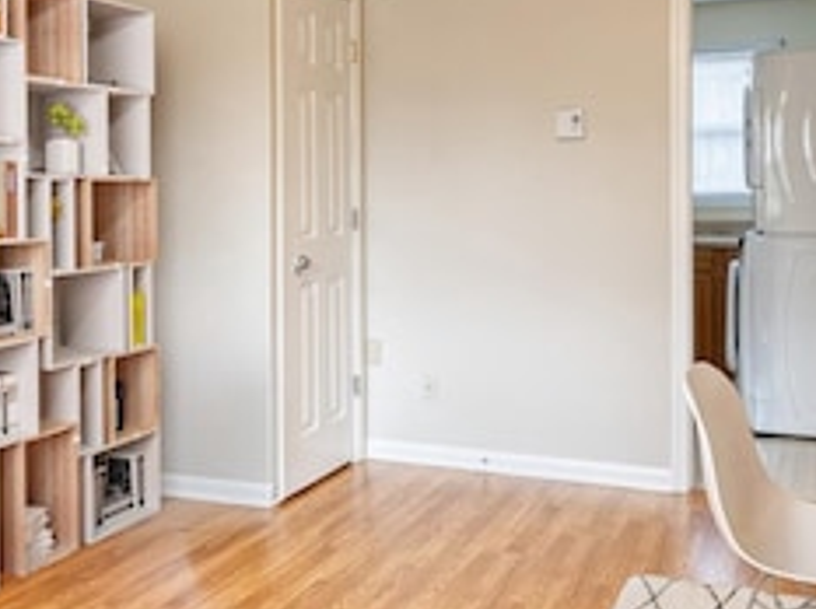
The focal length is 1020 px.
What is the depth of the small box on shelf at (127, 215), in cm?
392.4
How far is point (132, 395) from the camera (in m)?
3.94
